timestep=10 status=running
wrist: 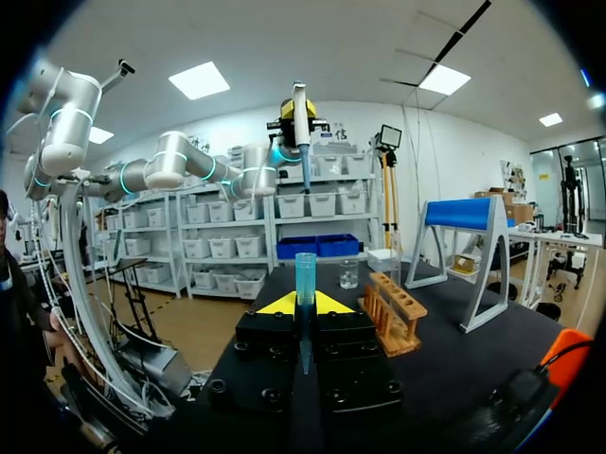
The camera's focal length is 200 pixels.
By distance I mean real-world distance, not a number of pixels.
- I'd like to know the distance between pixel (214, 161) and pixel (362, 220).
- 7.1 feet.
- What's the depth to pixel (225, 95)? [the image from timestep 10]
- 7.0 feet.
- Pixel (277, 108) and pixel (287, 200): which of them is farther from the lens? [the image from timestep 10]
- Pixel (277, 108).
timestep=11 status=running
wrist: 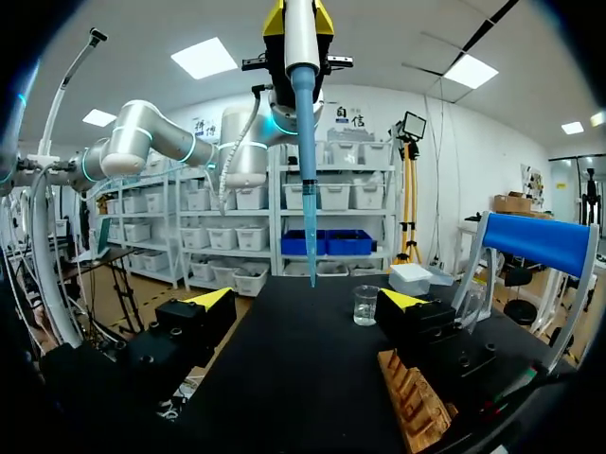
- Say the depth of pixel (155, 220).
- 8.3 feet.
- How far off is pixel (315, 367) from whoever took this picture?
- 0.9 feet.
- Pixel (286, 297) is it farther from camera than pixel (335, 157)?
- Nope.
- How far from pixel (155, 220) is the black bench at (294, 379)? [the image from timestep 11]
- 10.8 feet.
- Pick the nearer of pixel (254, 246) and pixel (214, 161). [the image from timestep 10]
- Pixel (214, 161).
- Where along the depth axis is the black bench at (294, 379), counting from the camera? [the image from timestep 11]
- 0.8 feet.
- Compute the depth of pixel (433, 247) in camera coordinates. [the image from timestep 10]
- 8.6 feet.
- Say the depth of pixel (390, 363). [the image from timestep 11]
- 0.8 feet.
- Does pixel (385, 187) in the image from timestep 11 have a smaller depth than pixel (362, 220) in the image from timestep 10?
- Yep.
